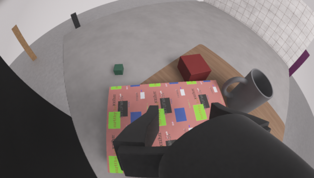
### How far is it from the mug located at (248,91) over to the block located at (193,68)? (in inches) Digits only.
4.6

### distance from camera to the block located at (193,68)? (in inches) Digits only.
8.4

### What distance is the mug located at (248,91) from the camera at? (in inches) Digits only.
6.0

### depth of the spot at (218,18) relative to the spot at (131,97), how much more
(in inches) Digits only.
11.8

### I'd like to know the distance between the spot at (100,154) and the book located at (173,107). (in inches) Digits only.
5.8

